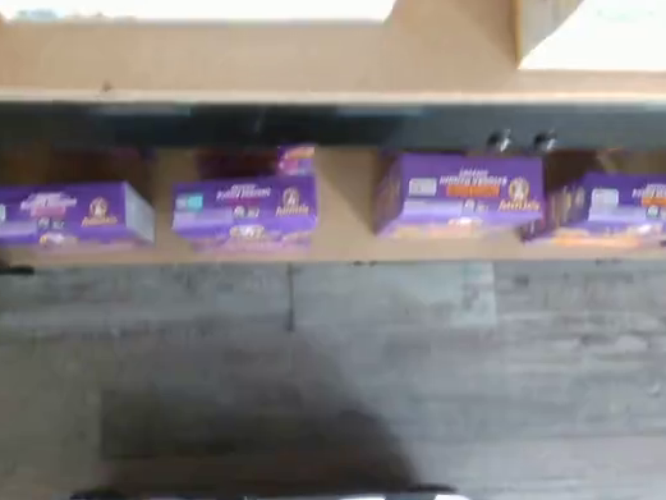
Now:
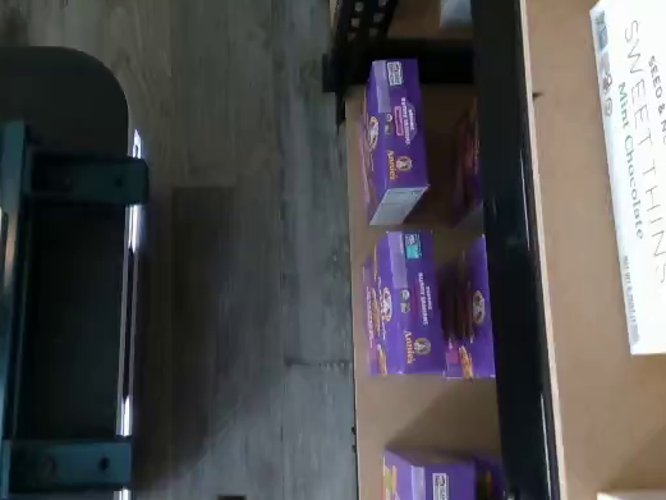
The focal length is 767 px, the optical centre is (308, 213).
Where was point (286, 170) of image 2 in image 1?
hidden
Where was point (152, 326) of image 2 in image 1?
hidden
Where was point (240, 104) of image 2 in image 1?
hidden
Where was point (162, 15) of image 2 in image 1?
out of view
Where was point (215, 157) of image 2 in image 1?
hidden
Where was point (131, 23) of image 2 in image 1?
out of view
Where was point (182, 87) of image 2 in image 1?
out of view
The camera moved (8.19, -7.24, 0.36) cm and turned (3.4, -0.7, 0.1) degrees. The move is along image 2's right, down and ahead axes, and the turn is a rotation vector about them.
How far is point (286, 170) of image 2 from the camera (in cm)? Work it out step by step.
In image 1: hidden, so can't triangulate
Estimated depth ≈ 109.2 cm
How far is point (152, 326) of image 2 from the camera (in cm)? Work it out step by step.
In image 1: hidden, so can't triangulate
Estimated depth ≈ 104.0 cm
